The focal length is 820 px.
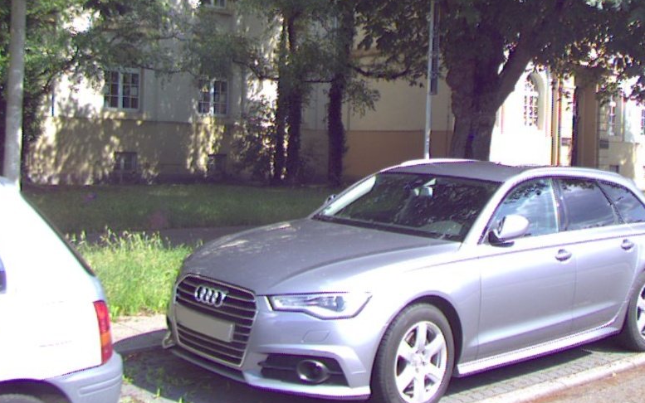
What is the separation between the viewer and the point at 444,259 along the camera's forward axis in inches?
199

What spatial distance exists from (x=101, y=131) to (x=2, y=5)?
22.2 feet

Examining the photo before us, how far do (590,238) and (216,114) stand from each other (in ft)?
87.4

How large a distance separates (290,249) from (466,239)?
3.93 feet

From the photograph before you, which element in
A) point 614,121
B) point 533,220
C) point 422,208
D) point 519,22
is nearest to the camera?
point 533,220

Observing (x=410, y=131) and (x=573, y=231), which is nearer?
(x=573, y=231)

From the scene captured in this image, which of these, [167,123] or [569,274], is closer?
[569,274]

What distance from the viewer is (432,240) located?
535 centimetres

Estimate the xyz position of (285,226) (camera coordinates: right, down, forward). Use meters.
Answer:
(-0.26, 0.17, 5.75)

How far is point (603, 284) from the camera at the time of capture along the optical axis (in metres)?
6.27

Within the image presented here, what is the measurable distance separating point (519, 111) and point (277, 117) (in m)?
10.3

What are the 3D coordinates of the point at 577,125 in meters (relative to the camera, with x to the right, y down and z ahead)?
(11.52, -3.34, 37.89)

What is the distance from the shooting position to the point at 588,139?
3802cm

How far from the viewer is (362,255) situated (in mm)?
4953

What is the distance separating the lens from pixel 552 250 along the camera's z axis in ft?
19.1

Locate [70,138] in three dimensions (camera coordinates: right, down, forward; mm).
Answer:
(-8472, -2029, 27223)

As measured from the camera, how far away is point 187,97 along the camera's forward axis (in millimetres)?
30394

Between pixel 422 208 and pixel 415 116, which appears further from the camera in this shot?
pixel 415 116

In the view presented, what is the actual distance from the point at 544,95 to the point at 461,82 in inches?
984

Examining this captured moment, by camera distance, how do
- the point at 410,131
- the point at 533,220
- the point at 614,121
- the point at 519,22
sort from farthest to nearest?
1. the point at 614,121
2. the point at 410,131
3. the point at 519,22
4. the point at 533,220

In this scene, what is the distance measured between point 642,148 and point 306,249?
39.2 meters

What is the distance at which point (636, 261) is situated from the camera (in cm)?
656

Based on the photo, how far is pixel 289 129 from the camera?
28.4 meters
